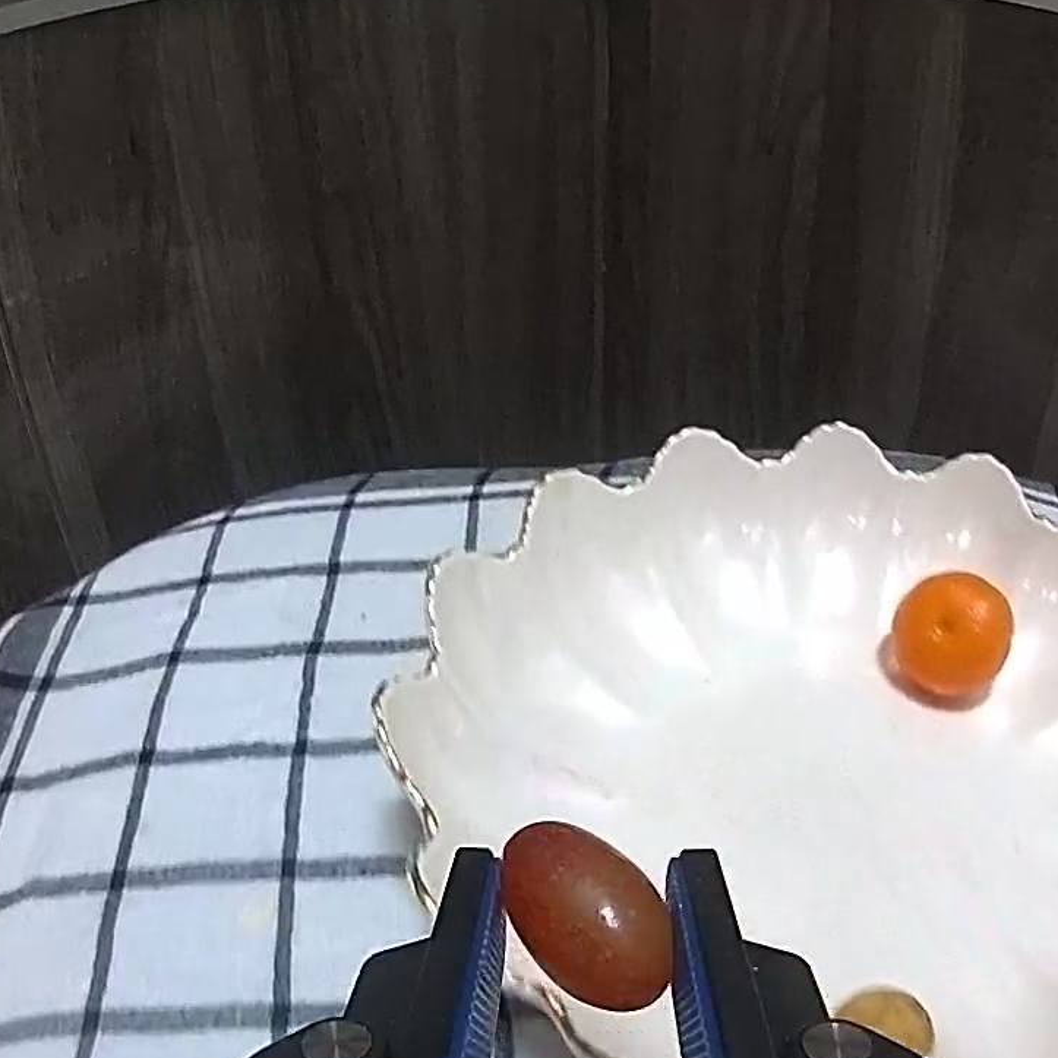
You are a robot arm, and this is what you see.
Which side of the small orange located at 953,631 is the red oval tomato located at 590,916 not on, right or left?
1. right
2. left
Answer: 1
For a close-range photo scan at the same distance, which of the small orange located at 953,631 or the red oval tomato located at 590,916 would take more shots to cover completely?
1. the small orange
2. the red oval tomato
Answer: 1
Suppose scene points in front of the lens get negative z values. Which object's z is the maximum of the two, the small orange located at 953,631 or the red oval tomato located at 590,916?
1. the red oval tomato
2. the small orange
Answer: 1
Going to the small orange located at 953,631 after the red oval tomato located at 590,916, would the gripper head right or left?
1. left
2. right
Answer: 2
